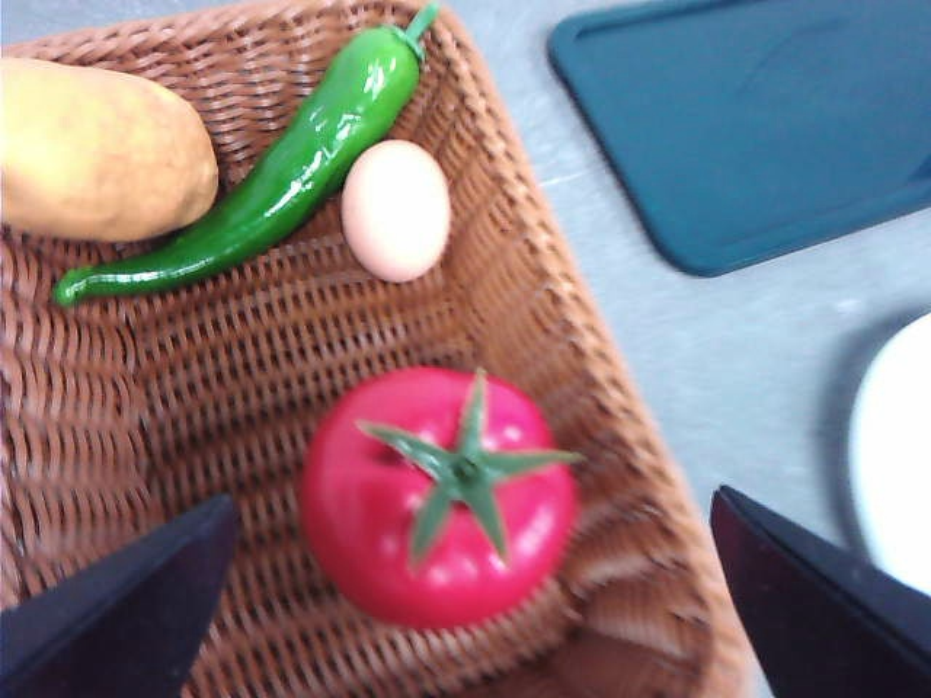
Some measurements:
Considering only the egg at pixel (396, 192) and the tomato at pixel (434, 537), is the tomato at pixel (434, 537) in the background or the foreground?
The foreground
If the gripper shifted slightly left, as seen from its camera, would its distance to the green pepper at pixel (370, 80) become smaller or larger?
Smaller
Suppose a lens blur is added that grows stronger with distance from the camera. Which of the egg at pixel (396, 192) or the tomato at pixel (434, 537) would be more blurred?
The egg
